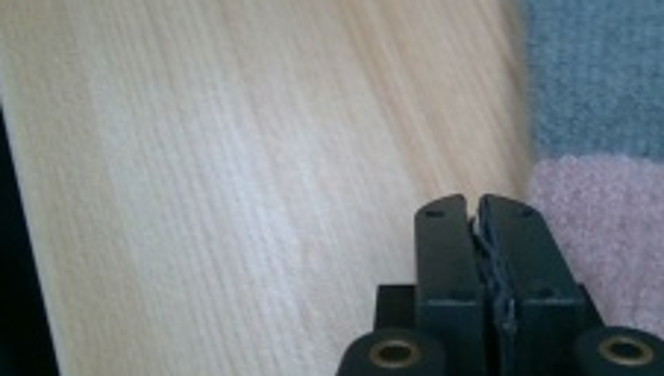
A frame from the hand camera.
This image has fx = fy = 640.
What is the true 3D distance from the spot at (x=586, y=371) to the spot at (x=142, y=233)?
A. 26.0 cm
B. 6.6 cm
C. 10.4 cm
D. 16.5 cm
C
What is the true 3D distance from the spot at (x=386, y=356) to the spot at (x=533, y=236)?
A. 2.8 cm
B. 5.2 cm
A
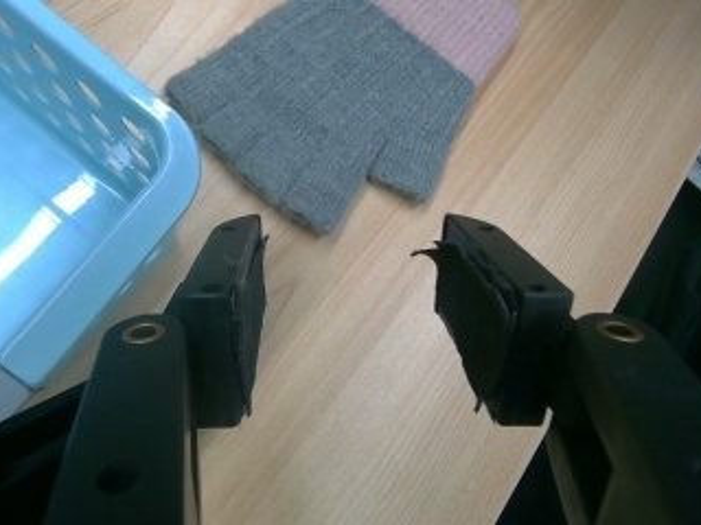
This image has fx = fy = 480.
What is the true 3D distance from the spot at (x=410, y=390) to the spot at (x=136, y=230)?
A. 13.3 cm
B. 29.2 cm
A
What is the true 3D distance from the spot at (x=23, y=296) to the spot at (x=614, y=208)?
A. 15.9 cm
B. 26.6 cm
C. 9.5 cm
B
